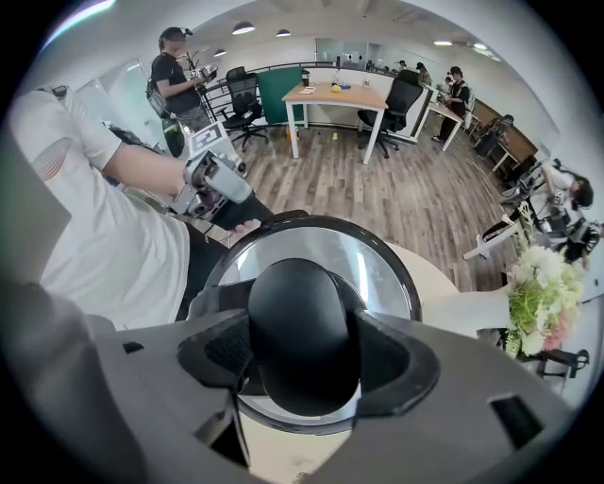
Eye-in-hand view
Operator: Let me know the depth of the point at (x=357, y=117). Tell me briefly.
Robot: That's 6.1 feet.
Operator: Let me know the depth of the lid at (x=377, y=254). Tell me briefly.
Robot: That's 0.4 feet.
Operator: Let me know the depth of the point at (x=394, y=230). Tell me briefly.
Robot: That's 4.1 feet.
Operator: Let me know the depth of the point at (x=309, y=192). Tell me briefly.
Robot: That's 4.8 feet.
